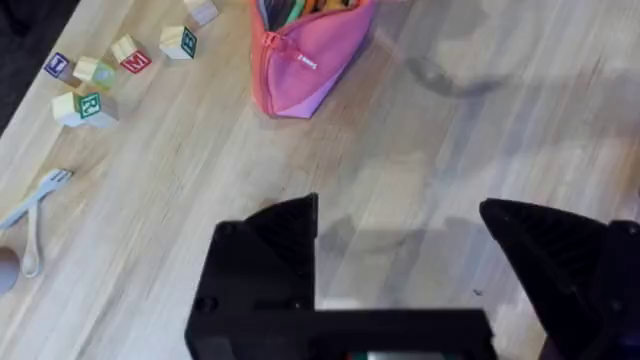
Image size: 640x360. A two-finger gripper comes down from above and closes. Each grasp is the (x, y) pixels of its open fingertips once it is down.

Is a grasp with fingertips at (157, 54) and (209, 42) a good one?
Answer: Yes

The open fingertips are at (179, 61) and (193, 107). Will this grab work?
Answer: No

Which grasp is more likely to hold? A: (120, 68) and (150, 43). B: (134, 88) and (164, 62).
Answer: A

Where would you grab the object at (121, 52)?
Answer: [[120, 70], [153, 46]]

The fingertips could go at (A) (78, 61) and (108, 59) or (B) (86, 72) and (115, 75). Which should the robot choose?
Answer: B

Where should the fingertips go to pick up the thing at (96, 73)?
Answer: [[97, 97], [109, 59]]

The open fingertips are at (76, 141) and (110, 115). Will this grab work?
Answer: No

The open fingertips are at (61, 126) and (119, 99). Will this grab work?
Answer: Yes

